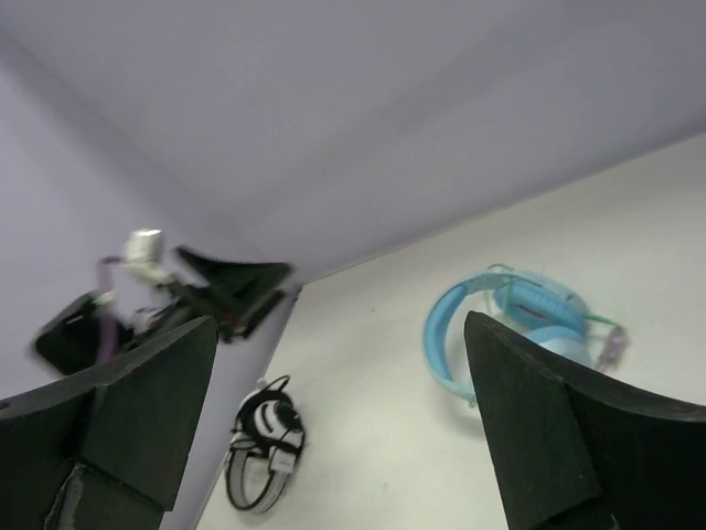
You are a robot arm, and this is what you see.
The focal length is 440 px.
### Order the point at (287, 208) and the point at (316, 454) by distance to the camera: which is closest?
the point at (316, 454)

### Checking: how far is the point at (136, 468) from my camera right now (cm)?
9.5 cm

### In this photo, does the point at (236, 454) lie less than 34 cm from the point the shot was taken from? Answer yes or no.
no

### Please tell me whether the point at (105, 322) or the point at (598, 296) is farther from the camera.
the point at (598, 296)

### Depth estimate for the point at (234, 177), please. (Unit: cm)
99.1 cm

